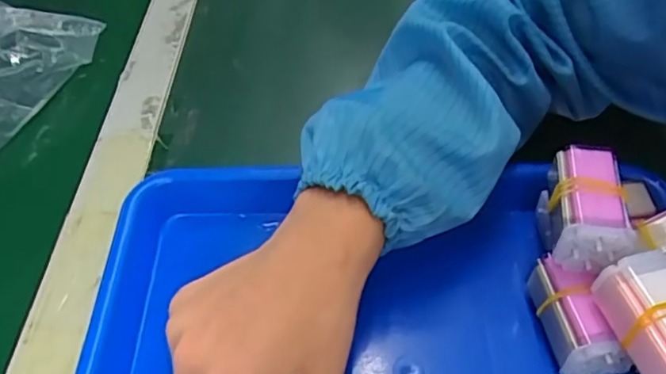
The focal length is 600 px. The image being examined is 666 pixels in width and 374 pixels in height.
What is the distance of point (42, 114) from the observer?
1.515 ft

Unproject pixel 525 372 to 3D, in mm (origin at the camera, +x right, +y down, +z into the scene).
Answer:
(101, 97, 311)

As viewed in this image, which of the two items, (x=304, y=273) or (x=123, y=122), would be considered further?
(x=123, y=122)

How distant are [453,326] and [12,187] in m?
0.340

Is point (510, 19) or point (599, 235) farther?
point (510, 19)

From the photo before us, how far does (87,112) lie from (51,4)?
2.466 ft

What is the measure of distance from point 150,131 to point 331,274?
225 millimetres

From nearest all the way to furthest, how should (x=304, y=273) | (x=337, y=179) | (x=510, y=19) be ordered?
(x=304, y=273) → (x=337, y=179) → (x=510, y=19)

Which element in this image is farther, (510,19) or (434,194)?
(510,19)

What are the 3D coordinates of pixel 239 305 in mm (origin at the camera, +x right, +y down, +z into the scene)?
(-42, 53, 267)

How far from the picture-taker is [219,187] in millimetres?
372

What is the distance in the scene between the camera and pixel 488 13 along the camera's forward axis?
1.166 ft

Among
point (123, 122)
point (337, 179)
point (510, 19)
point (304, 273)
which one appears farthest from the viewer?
point (123, 122)

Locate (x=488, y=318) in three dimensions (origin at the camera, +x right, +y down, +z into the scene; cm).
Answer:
(8.9, 7.5, 34.0)

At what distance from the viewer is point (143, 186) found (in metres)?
0.361

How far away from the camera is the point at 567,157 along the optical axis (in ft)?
1.061

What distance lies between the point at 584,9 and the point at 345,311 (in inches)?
8.84

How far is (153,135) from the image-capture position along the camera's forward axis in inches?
17.29

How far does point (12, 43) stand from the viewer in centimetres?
45.1

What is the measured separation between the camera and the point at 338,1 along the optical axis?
68.8 centimetres

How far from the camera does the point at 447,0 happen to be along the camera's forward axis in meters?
0.379

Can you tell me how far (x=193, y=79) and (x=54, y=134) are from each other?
0.118 metres

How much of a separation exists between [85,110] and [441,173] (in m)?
0.319
